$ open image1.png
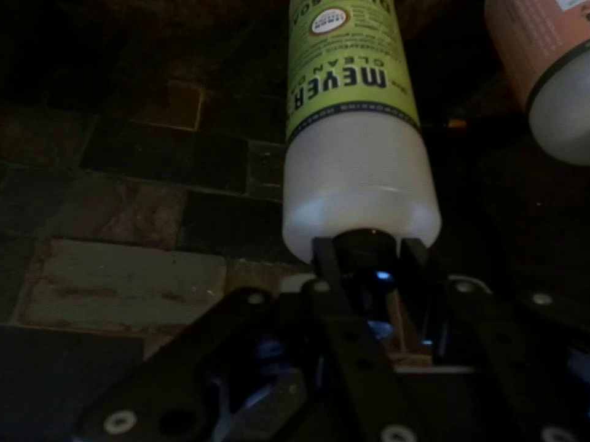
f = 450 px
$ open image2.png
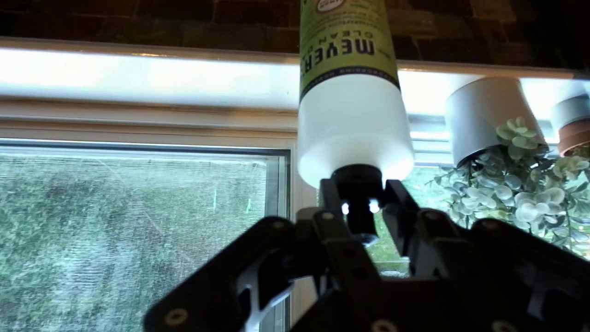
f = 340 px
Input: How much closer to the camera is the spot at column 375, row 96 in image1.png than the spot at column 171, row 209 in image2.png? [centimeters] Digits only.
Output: 29
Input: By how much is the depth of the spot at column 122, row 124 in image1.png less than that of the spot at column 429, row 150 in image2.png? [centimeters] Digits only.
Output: 23
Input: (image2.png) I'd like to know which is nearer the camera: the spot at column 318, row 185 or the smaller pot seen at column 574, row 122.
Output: spot at column 318, row 185
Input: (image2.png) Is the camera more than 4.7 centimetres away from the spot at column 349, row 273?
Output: Yes
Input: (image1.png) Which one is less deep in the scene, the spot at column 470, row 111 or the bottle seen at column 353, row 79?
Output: bottle seen at column 353, row 79
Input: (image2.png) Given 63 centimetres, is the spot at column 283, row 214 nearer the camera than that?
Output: Yes
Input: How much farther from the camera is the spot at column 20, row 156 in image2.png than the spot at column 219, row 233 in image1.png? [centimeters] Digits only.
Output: 21
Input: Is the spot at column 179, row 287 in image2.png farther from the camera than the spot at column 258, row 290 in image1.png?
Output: No
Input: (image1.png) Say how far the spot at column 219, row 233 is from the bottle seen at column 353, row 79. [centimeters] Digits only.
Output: 12
